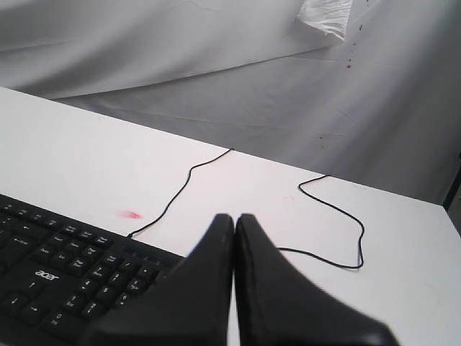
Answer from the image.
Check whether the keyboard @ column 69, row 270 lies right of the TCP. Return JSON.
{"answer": false}
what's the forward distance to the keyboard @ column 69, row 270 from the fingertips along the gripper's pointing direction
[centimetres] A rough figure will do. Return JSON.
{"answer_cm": 18}
